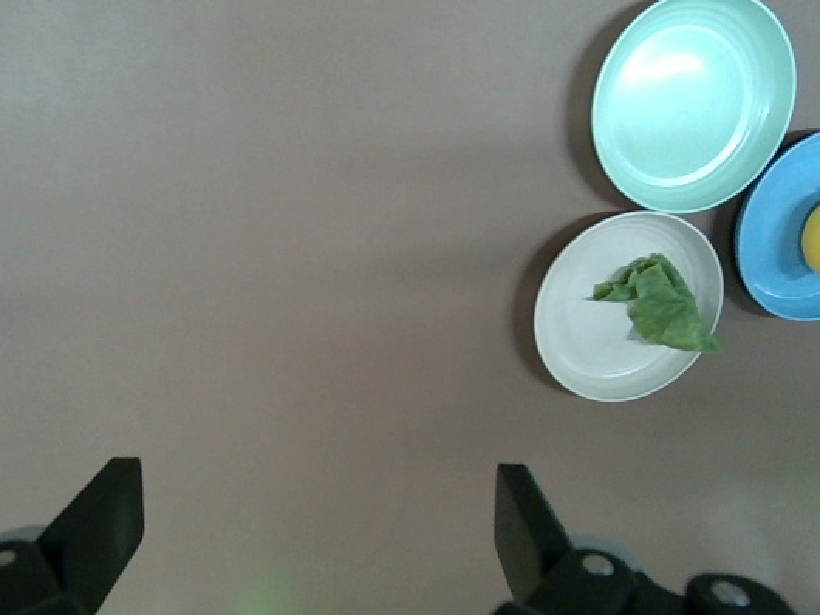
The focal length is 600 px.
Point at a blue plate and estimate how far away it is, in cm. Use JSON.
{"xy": [772, 268], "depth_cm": 61.6}
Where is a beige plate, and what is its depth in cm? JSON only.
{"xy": [580, 340], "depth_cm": 60.8}
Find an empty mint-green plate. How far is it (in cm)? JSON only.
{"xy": [693, 99], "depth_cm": 55.4}
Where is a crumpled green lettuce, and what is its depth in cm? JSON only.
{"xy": [656, 303], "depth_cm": 59.1}
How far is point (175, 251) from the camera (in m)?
0.533
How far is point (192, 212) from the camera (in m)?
0.525
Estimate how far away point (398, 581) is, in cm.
66.5
